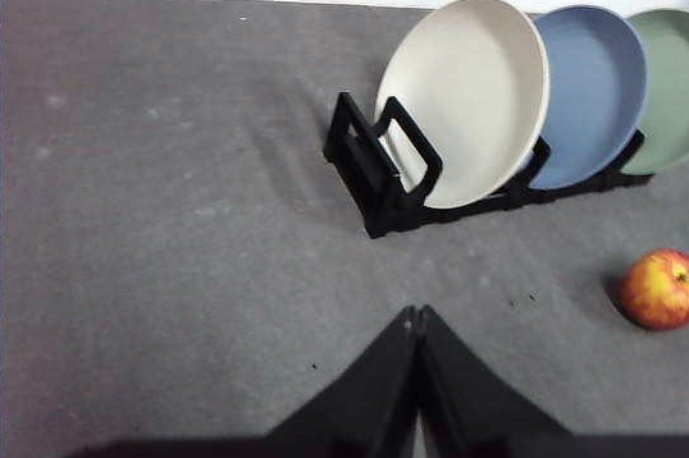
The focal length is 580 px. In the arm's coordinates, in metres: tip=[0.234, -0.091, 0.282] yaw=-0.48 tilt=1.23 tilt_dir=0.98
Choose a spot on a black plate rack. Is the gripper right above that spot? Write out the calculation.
Black plate rack: pixel (382, 173)
Going straight down, the gripper lands: below the image
Offset right in the image ≈ 0.032 m
Offset up in the image ≈ 0.340 m
Image right, in the arm's axes = (cos(yaw), sin(yaw)) = (cos(-0.48), sin(-0.48)) = (0.887, -0.462)
Image up, in the arm's axes = (-sin(yaw), cos(yaw)) = (0.462, 0.887)
Move = offset right × image right + offset up × image up = 0.032 × (0.887, -0.462) + 0.340 × (0.462, 0.887) = (0.185, 0.287) m
Target = tip + move = (0.234, -0.091) + (0.185, 0.287) = (0.419, 0.196) m
Length of the move = √(0.185² + 0.287²) = 0.341 m
Lined up (within 0.02 m)? 0.341 ≥ 0.02, so no
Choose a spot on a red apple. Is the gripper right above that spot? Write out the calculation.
Red apple: pixel (666, 287)
Going straight down, the gripper lands: below the image
Offset right in the image ≈ 0.294 m
Offset up in the image ≈ 0.260 m
Image right, in the arm's axes = (cos(yaw), sin(yaw)) = (cos(-0.48), sin(-0.48)) = (0.887, -0.462)
Image up, in the arm's axes = (-sin(yaw), cos(yaw)) = (0.462, 0.887)
Move = offset right × image right + offset up × image up = 0.294 × (0.887, -0.462) + 0.260 × (0.462, 0.887) = (0.381, 0.095) m
Target = tip + move = (0.234, -0.091) + (0.381, 0.095) = (0.615, 0.004) m
Length of the move = √(0.381² + 0.095²) = 0.393 m
Lined up (within 0.02 m)? 0.393 ≥ 0.02, so no
